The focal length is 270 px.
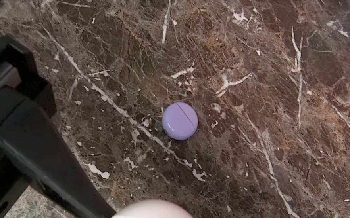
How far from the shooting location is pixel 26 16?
1.261 ft

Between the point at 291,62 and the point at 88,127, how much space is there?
342 mm

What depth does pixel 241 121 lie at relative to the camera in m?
0.41

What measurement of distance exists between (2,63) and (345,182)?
46.8cm

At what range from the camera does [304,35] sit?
0.51m

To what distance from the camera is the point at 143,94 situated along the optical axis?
38.8cm

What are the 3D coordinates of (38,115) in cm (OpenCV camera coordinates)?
(-5.6, 0.2, 10.4)

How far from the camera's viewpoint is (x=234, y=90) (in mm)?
431

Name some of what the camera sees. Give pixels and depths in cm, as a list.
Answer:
- table (342,151): 44.1 cm

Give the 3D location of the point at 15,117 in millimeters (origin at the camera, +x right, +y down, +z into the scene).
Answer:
(-63, 3, 99)

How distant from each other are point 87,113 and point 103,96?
3.2 centimetres

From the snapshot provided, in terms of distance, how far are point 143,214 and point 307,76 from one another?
450mm

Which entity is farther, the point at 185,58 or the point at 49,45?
the point at 185,58

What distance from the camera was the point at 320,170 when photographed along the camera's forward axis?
418mm

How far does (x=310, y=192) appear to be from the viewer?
0.40 m

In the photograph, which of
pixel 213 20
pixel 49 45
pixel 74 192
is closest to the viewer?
pixel 74 192

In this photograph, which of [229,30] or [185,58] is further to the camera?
[229,30]

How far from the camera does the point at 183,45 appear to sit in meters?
0.44
